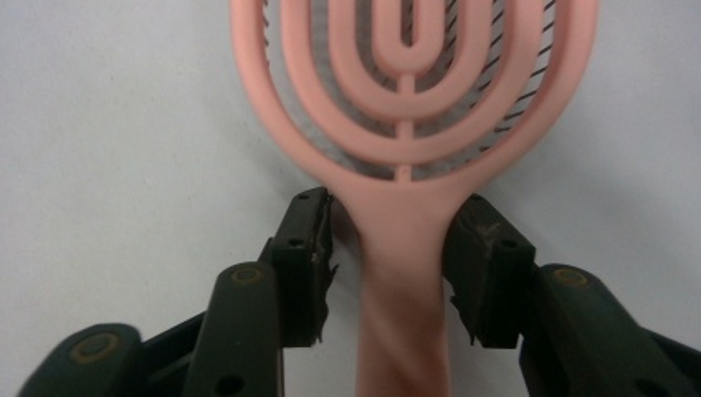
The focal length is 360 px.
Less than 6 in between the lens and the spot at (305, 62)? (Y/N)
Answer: Y.
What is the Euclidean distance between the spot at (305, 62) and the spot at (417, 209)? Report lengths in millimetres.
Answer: 39
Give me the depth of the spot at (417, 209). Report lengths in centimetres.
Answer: 7.4
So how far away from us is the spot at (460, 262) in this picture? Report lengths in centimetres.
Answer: 7.6
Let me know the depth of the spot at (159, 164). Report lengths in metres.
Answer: 0.106
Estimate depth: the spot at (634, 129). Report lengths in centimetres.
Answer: 10.6
